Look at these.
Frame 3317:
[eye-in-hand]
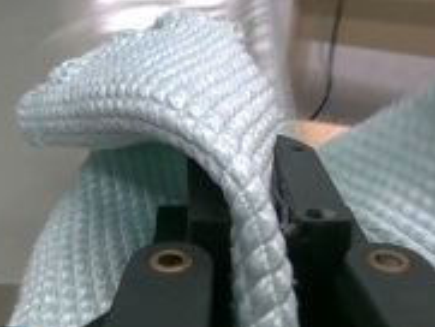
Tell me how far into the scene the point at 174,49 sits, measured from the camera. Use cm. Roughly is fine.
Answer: Roughly 12 cm
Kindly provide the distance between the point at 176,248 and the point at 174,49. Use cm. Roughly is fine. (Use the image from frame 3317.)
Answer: Roughly 6 cm
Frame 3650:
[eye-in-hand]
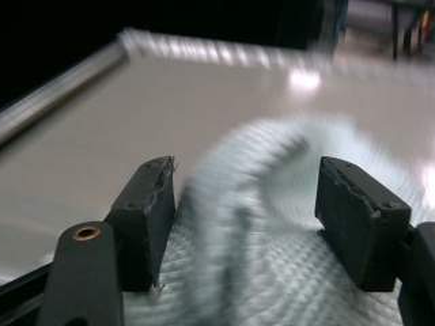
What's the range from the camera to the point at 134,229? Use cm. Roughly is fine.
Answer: Roughly 7 cm
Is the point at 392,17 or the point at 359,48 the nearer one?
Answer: The point at 392,17
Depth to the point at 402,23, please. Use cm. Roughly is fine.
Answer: Roughly 292 cm
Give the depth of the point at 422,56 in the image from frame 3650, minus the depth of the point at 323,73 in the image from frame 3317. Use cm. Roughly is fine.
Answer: 128 cm
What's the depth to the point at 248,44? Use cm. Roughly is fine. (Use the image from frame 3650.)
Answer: Roughly 146 cm
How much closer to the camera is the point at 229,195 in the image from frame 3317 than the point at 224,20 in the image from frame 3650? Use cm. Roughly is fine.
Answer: 132 cm
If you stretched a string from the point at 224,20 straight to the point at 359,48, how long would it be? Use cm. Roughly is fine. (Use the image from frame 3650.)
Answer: Roughly 240 cm
